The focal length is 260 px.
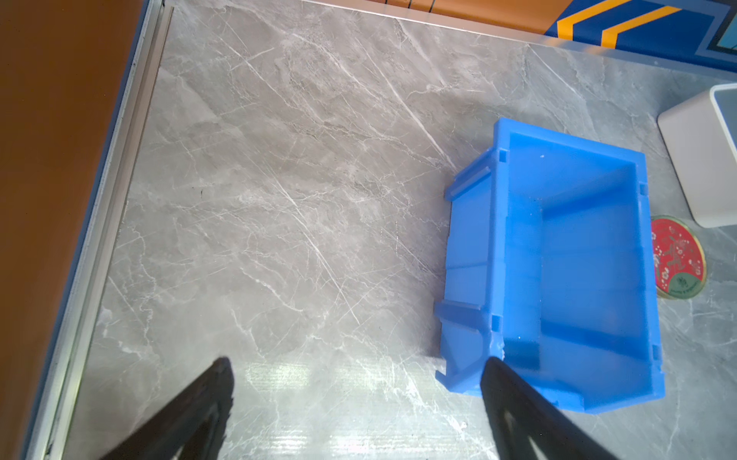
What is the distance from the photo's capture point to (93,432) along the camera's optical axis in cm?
24.9

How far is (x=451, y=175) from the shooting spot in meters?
0.345

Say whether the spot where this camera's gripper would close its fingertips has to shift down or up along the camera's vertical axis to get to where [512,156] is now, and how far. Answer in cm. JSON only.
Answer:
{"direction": "up", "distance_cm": 11.8}

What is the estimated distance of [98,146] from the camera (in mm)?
332

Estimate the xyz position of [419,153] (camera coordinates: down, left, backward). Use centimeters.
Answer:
(-9.0, -7.9, -34.6)

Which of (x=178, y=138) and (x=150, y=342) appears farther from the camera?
(x=178, y=138)

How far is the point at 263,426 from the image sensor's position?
266mm

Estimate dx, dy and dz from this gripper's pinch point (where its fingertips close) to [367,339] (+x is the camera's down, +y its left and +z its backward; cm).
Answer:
(7.0, -0.9, -20.0)

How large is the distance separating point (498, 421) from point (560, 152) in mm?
256

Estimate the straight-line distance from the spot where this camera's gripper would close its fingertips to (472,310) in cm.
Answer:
16.1

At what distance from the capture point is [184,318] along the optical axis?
276mm

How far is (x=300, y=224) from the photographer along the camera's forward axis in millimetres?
309

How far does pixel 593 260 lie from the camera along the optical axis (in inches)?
10.68

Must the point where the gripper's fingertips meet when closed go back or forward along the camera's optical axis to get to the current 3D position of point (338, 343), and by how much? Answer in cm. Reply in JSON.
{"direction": "forward", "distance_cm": 19.6}

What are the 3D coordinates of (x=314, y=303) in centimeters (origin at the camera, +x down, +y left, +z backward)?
(8.3, 5.2, -29.4)

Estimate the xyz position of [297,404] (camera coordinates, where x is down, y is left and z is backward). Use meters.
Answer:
(0.178, 0.066, -0.274)

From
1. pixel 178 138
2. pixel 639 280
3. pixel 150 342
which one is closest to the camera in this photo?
pixel 639 280

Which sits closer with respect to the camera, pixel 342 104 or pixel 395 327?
pixel 395 327

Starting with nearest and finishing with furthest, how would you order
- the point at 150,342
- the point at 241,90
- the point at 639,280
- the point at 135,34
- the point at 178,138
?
the point at 639,280
the point at 150,342
the point at 178,138
the point at 241,90
the point at 135,34

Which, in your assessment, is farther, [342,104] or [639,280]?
[342,104]

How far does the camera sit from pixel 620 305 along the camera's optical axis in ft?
0.786

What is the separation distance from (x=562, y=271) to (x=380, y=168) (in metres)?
0.246

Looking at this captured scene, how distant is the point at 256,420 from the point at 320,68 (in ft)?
1.317

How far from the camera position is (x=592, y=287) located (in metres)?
0.266

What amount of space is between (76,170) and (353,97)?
346mm

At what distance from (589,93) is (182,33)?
23.48 inches

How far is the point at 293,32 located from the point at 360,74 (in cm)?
10.7
